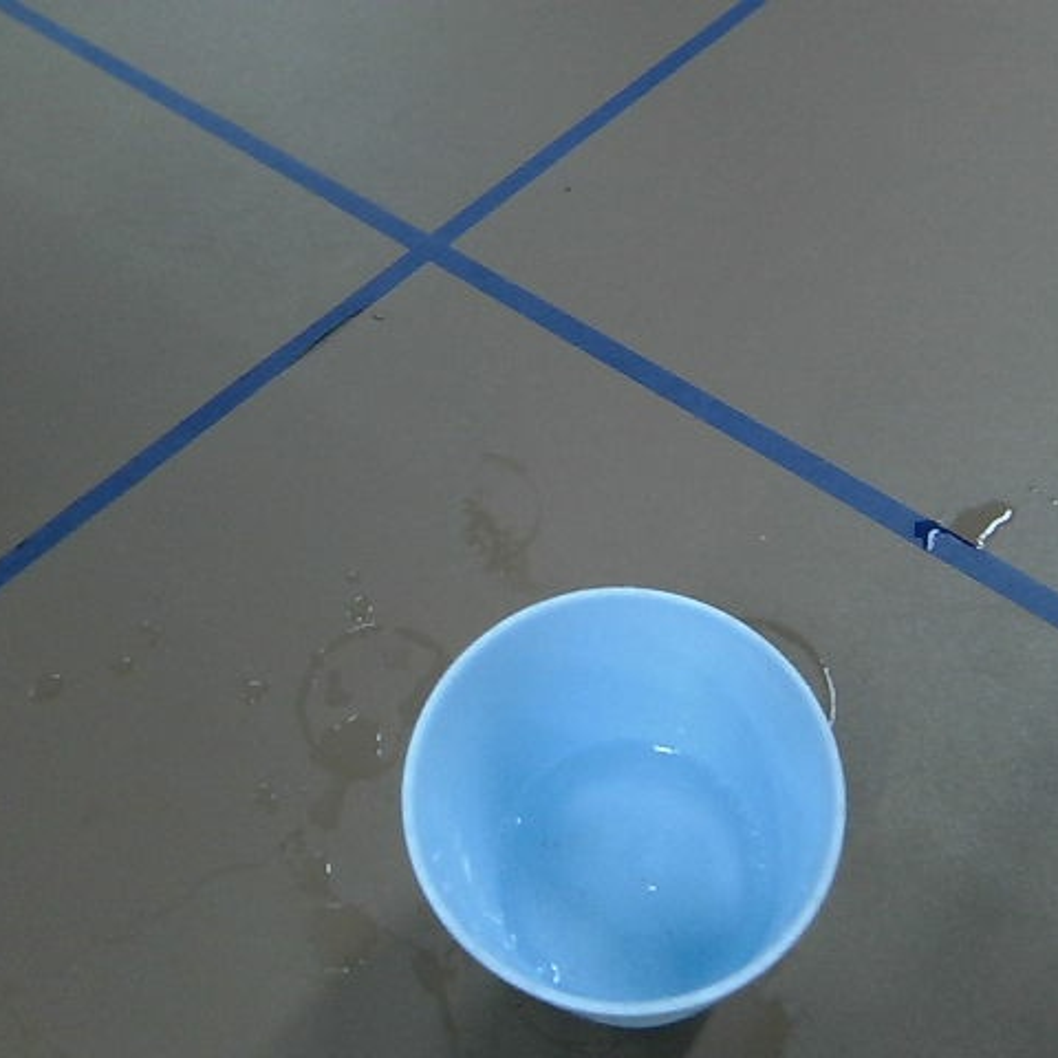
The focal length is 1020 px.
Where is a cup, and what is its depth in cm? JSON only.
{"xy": [624, 799], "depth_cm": 24.9}
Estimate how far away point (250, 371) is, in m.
0.357
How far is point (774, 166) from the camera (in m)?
0.393
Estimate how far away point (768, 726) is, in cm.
20.6
